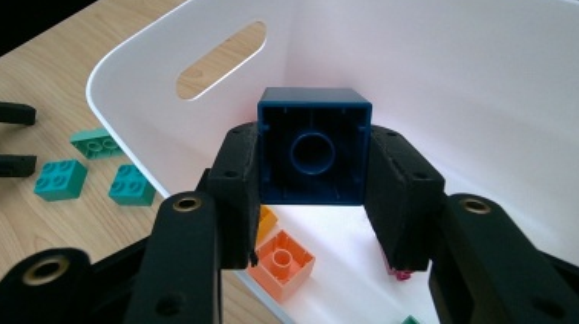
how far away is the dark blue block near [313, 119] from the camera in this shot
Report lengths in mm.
106
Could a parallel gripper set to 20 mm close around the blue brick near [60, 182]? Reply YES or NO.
NO
